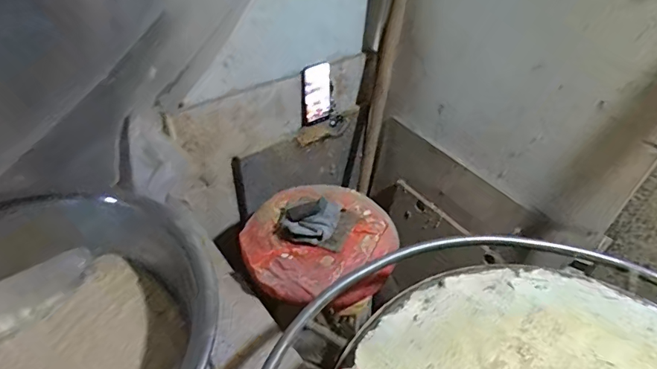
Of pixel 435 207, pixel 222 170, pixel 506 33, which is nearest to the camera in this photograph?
pixel 506 33

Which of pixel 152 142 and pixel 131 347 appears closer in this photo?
pixel 131 347

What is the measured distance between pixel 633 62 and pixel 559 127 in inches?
7.31

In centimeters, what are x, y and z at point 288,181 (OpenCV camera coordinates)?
(-10.8, -0.9, 120.8)

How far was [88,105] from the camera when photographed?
797 millimetres

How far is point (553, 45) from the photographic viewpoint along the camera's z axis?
0.868m

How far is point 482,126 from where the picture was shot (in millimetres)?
1079

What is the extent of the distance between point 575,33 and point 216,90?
0.719 metres

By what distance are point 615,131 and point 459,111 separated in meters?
0.369

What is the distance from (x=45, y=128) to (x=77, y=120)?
0.052 metres

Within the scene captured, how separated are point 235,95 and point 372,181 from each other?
548 mm

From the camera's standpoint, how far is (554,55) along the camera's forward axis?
2.867ft

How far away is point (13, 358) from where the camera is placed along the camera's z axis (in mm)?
715

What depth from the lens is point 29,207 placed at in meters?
0.840

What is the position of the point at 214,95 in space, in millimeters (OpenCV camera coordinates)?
(-247, -194, 968)

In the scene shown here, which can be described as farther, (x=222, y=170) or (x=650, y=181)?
(x=222, y=170)

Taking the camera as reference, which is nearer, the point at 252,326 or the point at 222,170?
the point at 252,326

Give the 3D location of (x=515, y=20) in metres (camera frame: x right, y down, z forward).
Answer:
(0.384, -0.337, 0.911)

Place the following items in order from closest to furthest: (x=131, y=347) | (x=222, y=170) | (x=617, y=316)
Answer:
(x=617, y=316)
(x=131, y=347)
(x=222, y=170)

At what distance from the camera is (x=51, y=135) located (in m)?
0.789

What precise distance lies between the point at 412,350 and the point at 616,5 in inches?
26.37

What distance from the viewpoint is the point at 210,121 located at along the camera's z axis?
99.7 centimetres

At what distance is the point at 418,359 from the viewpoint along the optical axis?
22.72 inches
